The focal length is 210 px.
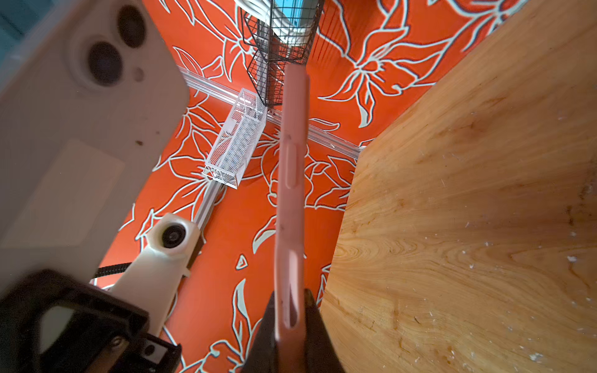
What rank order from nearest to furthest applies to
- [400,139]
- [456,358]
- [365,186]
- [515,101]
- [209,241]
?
[456,358]
[515,101]
[400,139]
[365,186]
[209,241]

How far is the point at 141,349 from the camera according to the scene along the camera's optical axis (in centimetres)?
13.7

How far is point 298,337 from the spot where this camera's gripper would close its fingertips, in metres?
0.031

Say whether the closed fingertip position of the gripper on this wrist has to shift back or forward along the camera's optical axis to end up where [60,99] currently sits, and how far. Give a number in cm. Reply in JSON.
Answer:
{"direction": "back", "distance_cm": 2.4}

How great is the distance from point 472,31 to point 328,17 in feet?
0.856

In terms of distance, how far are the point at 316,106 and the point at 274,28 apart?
1.281ft

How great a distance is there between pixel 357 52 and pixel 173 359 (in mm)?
562

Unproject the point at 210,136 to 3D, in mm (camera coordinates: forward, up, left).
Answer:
(739, 144, 288)

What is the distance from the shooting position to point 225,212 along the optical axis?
0.679 metres

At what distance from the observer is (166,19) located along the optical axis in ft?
1.942

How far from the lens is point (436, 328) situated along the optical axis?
0.244 meters

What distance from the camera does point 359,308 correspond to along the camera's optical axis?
40.6 cm

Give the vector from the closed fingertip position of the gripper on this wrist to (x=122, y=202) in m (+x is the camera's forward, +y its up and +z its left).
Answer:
(0.018, 0.040, 0.089)

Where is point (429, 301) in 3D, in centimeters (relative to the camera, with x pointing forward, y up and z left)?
(26.4, -14.4, -17.5)

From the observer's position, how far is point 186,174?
0.690 metres

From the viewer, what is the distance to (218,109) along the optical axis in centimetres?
77.3

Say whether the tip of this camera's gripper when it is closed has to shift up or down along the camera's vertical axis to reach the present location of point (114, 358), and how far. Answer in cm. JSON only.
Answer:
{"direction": "down", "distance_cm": 4.2}

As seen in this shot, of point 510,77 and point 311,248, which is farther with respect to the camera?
point 311,248

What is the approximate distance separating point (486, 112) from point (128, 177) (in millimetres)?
401

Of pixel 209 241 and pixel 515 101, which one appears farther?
pixel 209 241

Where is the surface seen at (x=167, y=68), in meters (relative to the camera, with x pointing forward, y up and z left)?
(0.109, 0.054, 0.064)

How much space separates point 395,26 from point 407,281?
43.1 cm

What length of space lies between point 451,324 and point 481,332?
3.3cm

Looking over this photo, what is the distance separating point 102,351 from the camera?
4.52 inches

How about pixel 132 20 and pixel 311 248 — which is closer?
pixel 132 20

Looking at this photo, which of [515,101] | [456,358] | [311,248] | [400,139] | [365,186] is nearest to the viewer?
[456,358]

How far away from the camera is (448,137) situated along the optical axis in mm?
338
